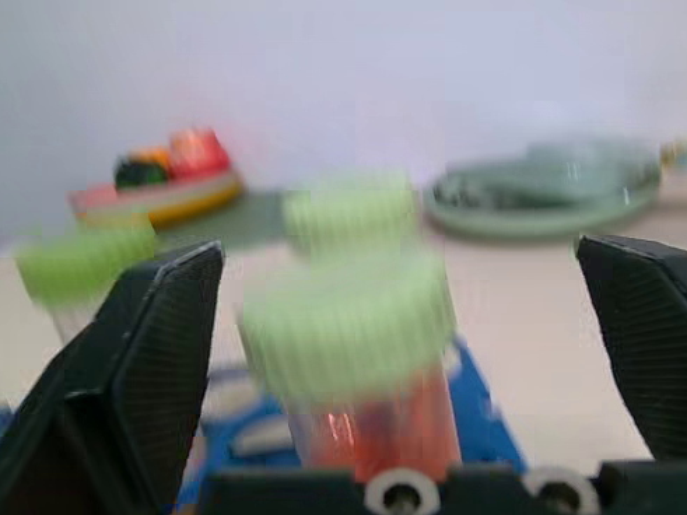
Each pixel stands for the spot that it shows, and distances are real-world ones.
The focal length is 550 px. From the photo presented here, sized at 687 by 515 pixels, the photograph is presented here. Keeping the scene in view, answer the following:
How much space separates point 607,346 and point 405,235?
53 millimetres

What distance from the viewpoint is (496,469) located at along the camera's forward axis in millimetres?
55

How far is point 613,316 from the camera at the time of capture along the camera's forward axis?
0.296 feet

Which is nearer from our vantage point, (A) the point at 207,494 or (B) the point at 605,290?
(A) the point at 207,494

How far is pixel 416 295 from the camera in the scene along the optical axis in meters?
0.095

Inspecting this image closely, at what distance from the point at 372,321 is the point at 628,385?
0.041m

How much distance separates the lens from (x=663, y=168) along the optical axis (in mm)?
386

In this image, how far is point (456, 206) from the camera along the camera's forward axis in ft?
1.478

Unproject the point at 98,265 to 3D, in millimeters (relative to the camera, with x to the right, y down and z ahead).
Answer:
(-59, 2, 132)

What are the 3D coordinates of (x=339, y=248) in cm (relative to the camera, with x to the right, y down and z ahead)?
(-0.1, -0.2, 13.0)

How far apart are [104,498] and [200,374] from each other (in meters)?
0.026

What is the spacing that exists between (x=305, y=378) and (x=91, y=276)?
6.8 centimetres

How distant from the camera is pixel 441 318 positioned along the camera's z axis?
0.098 m

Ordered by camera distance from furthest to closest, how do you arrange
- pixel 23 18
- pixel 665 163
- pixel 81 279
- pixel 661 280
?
pixel 23 18 > pixel 665 163 > pixel 81 279 > pixel 661 280

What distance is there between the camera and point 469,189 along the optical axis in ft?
1.444

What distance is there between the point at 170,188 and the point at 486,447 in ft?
1.821

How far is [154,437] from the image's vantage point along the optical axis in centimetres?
6.9

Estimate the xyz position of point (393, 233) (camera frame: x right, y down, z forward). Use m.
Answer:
(0.012, -0.006, 0.128)

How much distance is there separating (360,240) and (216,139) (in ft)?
2.094

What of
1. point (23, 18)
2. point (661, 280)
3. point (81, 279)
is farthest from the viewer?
point (23, 18)

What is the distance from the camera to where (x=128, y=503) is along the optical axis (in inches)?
2.65

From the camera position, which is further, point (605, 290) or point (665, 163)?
point (665, 163)

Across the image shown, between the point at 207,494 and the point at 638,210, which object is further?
the point at 638,210
